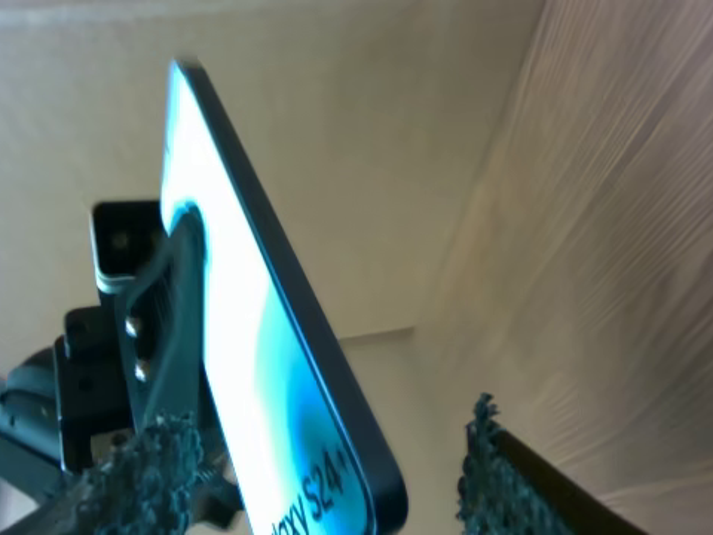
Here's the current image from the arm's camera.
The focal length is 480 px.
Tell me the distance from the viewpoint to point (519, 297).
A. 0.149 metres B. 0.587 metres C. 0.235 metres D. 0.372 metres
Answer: B
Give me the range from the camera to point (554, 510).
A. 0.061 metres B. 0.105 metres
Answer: A
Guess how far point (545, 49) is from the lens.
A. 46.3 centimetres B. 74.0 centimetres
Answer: A
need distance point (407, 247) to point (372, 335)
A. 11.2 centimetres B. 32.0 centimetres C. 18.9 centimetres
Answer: B
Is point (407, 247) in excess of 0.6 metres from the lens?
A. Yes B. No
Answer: A
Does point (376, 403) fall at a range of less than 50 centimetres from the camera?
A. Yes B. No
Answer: B
